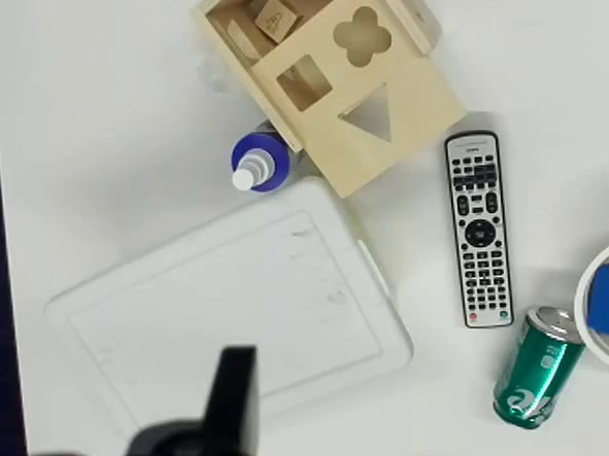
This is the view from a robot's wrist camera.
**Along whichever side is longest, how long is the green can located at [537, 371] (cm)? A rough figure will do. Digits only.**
13

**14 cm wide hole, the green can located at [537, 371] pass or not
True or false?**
True

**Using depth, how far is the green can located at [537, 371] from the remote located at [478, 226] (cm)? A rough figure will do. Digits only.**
16

